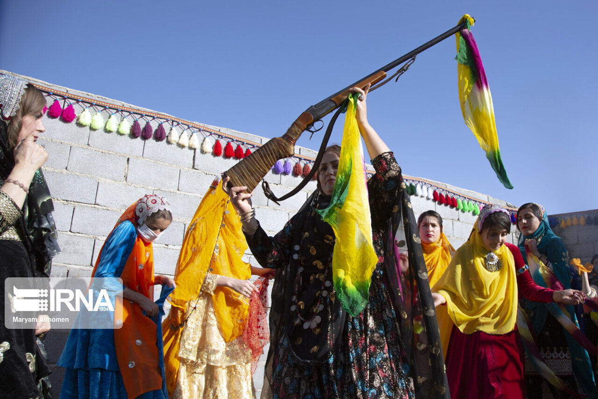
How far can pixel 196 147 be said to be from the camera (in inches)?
189

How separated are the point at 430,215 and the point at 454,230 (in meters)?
2.47

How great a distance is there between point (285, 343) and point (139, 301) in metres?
1.41

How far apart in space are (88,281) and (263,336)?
1651mm

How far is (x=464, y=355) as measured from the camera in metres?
3.64

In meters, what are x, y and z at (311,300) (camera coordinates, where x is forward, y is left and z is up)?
(2.23, -0.06, -0.49)

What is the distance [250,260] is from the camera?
15.9 feet

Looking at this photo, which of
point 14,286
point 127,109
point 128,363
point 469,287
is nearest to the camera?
point 14,286

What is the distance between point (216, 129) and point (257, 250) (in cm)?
278

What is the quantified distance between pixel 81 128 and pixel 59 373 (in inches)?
84.0

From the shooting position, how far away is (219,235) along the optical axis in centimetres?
352

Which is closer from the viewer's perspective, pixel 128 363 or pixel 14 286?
pixel 14 286

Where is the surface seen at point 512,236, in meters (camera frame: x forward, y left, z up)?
(8.11, -3.77, -0.65)

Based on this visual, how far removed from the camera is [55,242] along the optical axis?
2.28 m

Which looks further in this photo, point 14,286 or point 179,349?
point 179,349

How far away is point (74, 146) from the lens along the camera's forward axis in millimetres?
4164

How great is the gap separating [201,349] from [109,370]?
624 millimetres

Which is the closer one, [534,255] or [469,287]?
[469,287]

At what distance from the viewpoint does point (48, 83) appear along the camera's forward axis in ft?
13.9

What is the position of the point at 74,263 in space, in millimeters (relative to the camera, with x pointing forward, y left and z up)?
(3975, 1947, -551)

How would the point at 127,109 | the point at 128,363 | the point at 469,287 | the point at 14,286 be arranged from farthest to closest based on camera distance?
the point at 127,109 > the point at 469,287 > the point at 128,363 > the point at 14,286

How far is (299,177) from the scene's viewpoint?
5461 mm

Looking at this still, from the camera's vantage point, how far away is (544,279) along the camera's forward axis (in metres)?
4.52
